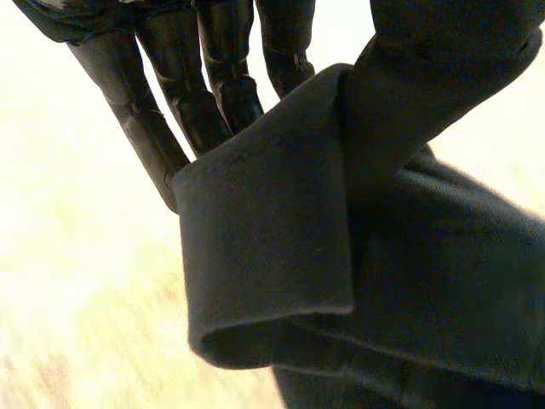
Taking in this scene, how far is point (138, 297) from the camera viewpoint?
0.53 m

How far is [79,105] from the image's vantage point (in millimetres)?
568

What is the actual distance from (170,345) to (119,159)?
31.6 cm

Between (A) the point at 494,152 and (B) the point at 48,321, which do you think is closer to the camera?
(B) the point at 48,321

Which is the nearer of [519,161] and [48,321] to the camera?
[48,321]

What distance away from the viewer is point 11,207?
523mm

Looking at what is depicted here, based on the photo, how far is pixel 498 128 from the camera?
0.70 meters

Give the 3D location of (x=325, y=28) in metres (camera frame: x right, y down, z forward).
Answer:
(0.108, -0.368, 0.684)

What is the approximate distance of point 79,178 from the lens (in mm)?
547

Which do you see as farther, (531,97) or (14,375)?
(531,97)

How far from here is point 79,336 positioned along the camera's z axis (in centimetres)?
50.5

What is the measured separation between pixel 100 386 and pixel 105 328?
8.3 cm

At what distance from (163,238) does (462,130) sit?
62.6cm

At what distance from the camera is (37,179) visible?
21.12 inches

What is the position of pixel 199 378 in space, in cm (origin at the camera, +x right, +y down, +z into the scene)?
(-11.5, 26.8, 51.9)

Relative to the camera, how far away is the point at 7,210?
1.712 ft

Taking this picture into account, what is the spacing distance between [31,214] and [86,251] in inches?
4.16

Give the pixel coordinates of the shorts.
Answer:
(272,231)
